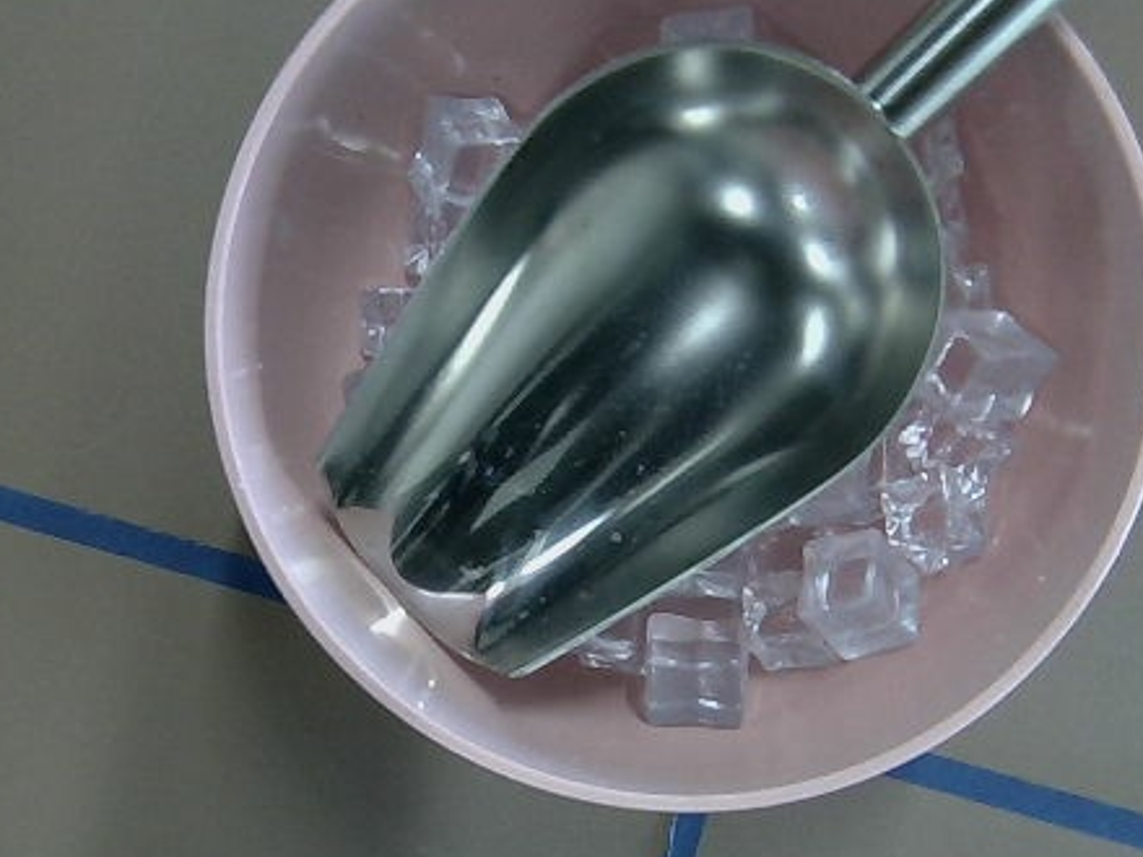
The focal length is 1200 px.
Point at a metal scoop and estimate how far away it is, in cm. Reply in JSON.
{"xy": [676, 318], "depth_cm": 25.8}
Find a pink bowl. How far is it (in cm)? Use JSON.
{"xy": [1063, 206], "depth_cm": 27.3}
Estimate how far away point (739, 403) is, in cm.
26.0
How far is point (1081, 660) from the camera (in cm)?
34.5
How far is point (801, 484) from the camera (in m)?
0.259
